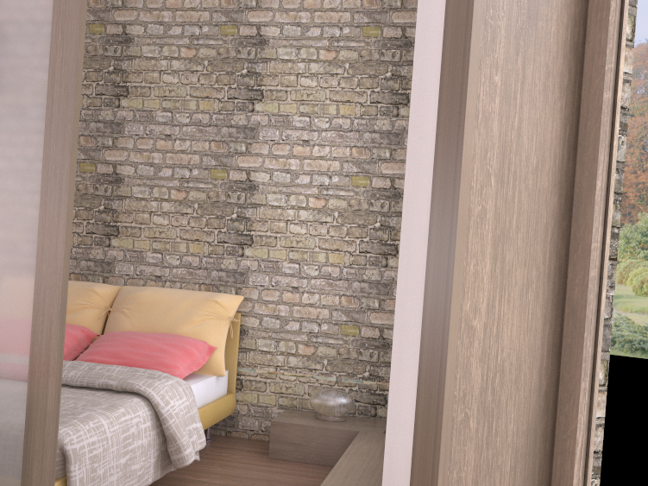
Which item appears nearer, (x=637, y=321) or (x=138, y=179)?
(x=637, y=321)

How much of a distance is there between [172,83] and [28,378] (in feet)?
11.0

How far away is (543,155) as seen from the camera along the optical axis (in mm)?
2089

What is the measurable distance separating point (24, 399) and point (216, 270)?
9.44 feet

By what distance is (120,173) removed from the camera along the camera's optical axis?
5487 mm

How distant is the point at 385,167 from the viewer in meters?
5.12

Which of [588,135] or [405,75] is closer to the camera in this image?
[588,135]

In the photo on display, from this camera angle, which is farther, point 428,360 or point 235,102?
point 235,102

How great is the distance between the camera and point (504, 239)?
6.66 ft

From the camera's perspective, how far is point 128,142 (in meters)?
5.48

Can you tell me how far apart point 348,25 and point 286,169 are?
41.3 inches

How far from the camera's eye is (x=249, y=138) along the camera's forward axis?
17.4 feet

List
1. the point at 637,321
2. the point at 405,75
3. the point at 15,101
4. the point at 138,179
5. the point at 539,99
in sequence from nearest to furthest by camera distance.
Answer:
1. the point at 637,321
2. the point at 539,99
3. the point at 15,101
4. the point at 405,75
5. the point at 138,179

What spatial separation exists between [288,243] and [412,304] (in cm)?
312

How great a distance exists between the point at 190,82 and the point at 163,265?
1299mm

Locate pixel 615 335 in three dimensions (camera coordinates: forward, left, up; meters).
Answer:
(1.98, -0.75, -0.24)

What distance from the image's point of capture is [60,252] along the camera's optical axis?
2.44 m

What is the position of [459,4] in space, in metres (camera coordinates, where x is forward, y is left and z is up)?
(2.02, -0.35, 0.62)

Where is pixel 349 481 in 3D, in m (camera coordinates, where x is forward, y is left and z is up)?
(3.56, -0.12, -1.12)

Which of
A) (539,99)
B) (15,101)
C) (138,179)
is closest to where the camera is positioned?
(539,99)

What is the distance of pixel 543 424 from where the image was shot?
2110mm

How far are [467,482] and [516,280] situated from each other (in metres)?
0.55

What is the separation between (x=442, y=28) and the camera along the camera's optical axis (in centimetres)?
213
